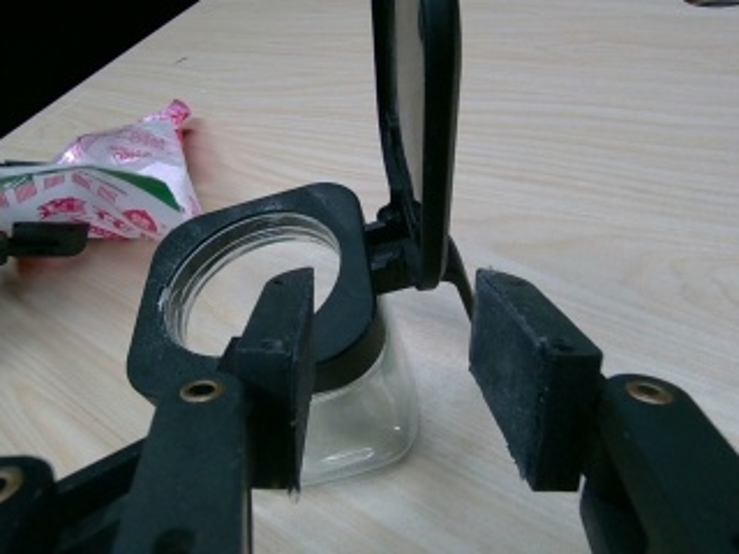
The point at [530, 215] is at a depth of 10.0 in.
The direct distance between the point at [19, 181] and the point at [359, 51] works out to 10.7 in.
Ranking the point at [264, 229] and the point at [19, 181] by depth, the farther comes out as the point at [19, 181].
